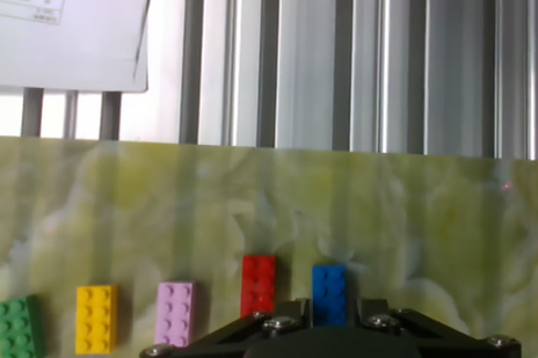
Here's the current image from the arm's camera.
Turn this picture through a full turn: is the green block seen at (15,312) then on the right or left of it?

left

Where would you grab the green block seen at (15,312), its right or left side, to pull it in toward the middle of the image?

right

Which way would a fan aimed from the yellow block seen at (95,299) at the blue brick seen at (329,276) push the air, left or right as seen by the camera?

right

